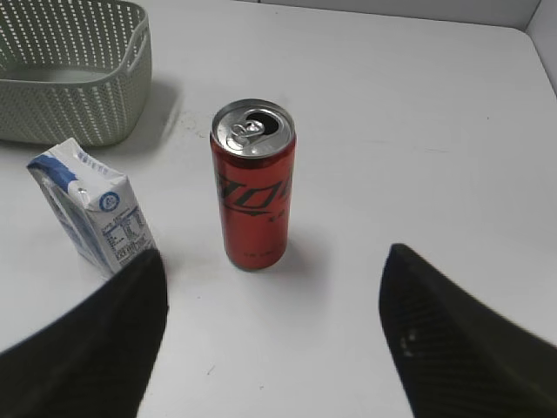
3D distance between pixel [478, 107] and pixel [244, 204] (inches): 14
viewer distance to pixel [345, 321] (inches): 13
depth reading for pixel [478, 107] (inches): 19
excess range of pixel [282, 45] relative to pixel [244, 204] (inches): 12
